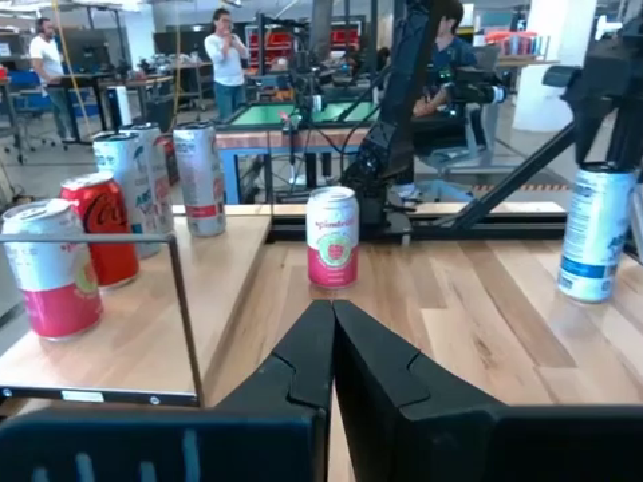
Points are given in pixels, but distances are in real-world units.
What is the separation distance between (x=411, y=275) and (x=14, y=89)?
511.0cm

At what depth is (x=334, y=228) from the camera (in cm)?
52.8

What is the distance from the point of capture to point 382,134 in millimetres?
645

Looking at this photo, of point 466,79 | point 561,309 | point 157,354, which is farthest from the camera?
point 466,79

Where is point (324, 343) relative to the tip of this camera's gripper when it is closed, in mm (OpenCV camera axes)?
(-2, -1, -31)

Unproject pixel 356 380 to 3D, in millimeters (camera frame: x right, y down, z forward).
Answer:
(6, 26, 79)

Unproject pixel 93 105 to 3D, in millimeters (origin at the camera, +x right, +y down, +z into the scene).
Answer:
(-2366, -1409, 4336)

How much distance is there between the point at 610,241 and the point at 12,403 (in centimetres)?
63.2

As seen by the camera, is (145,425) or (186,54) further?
(186,54)

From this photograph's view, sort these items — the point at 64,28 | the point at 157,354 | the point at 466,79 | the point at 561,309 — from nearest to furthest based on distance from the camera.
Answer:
the point at 157,354, the point at 561,309, the point at 466,79, the point at 64,28

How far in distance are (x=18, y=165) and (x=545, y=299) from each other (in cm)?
519.9

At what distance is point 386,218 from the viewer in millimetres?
708

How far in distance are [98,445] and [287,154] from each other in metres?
1.75

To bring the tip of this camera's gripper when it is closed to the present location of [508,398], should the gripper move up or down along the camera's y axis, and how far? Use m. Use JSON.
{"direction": "down", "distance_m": 0.119}

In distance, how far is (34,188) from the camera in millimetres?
3563

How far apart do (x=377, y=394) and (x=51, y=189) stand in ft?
13.68

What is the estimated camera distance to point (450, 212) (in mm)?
795

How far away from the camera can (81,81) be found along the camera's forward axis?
409.4 centimetres

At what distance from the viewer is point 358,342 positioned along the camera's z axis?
81 mm

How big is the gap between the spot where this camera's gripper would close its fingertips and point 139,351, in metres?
0.33

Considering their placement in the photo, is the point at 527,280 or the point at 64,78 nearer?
the point at 527,280

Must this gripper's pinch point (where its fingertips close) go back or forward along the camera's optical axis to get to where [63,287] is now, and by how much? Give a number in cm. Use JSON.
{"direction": "forward", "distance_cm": 26.9}

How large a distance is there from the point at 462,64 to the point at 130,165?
5.172ft

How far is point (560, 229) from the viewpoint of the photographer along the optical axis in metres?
0.70

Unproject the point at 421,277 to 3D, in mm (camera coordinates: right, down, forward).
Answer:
(134, 50, 596)

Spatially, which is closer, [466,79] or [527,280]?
[527,280]

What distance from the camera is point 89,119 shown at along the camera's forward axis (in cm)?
435.5
